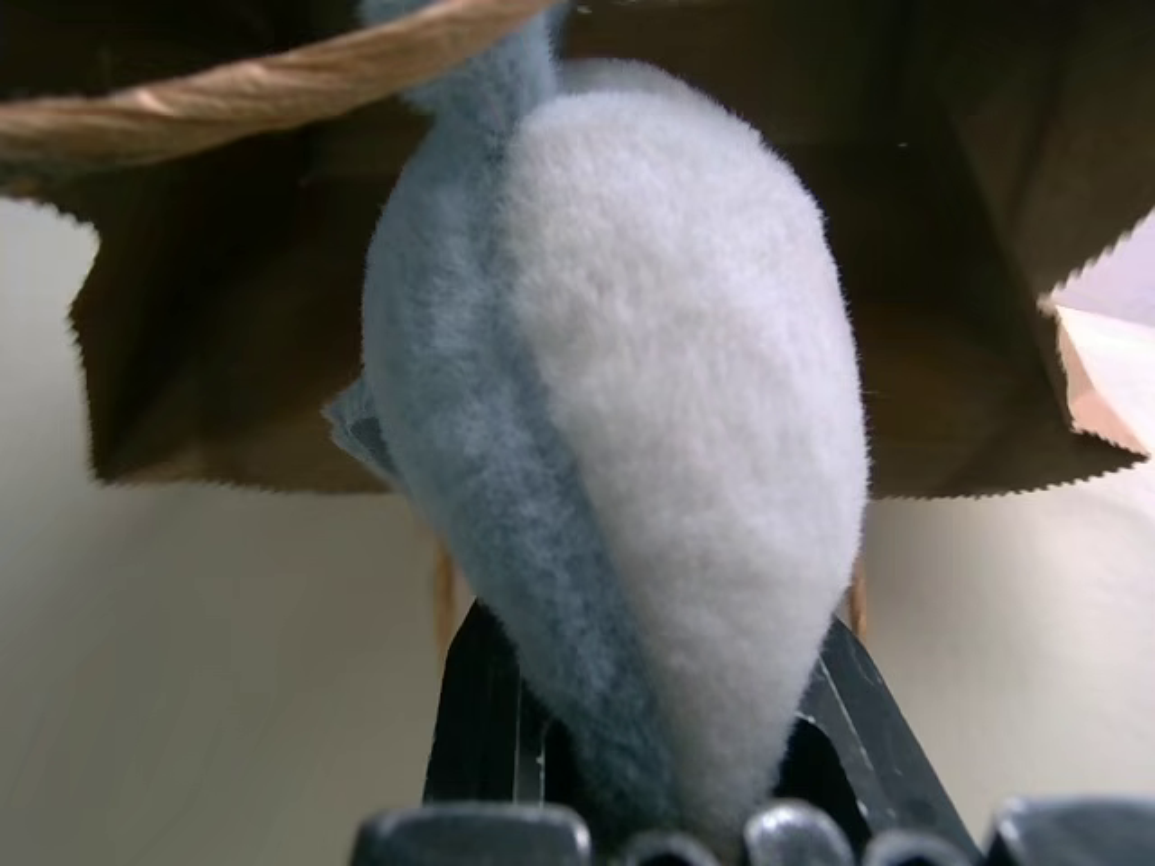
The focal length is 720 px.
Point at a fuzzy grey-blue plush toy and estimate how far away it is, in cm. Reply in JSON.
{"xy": [607, 396], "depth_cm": 5.4}
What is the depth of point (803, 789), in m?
0.063
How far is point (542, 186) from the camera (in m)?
0.057
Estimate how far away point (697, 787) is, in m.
0.057
